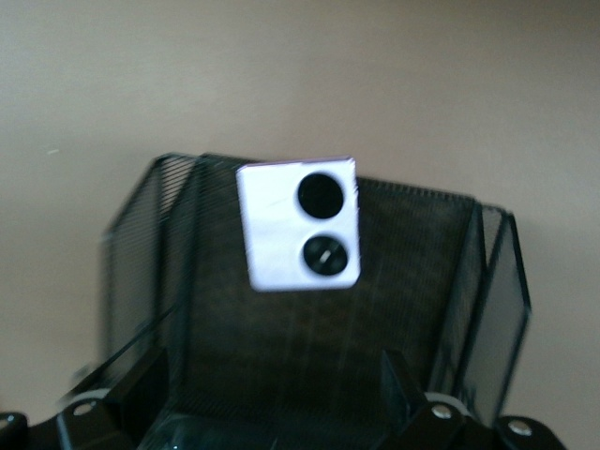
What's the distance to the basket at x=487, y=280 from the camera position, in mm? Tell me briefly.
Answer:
From the lens, the basket at x=487, y=280 is about 254 mm away.
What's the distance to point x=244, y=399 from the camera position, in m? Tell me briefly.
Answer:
In this image, the depth of point x=244, y=399 is roughly 0.363 m.
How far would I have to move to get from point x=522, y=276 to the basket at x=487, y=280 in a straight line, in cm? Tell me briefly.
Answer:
Measured point to point, point x=522, y=276 and the basket at x=487, y=280 are 4.4 cm apart.
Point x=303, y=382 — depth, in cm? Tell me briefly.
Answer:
The z-distance from the camera to point x=303, y=382 is 35.4 cm.
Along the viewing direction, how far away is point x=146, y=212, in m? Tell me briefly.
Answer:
In camera coordinates, point x=146, y=212 has a depth of 0.244 m.
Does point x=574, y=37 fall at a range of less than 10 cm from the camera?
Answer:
Nope.
